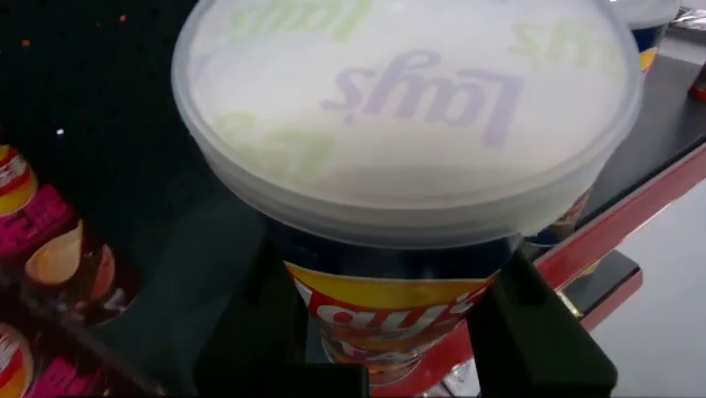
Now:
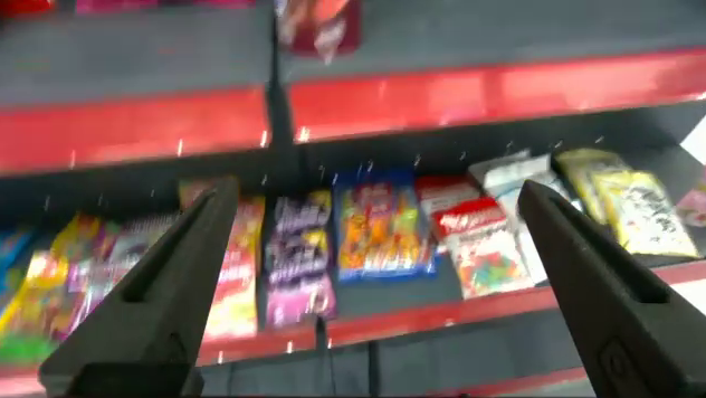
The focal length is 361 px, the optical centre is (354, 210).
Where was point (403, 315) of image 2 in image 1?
out of view
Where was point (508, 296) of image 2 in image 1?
out of view
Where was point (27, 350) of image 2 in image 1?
out of view
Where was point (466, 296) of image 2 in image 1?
out of view
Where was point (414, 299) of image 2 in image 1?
out of view
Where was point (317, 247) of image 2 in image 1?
out of view
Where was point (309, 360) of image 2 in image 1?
out of view
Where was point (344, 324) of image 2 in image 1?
out of view
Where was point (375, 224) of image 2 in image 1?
out of view
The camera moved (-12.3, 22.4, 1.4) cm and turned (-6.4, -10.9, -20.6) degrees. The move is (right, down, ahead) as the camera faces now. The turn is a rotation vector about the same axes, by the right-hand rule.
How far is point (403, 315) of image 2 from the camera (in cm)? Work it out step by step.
Match in image 1: out of view, so can't triangulate
Depth ≈ 58.0 cm
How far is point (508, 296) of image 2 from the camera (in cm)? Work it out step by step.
Match in image 1: out of view, so can't triangulate
Depth ≈ 59.5 cm
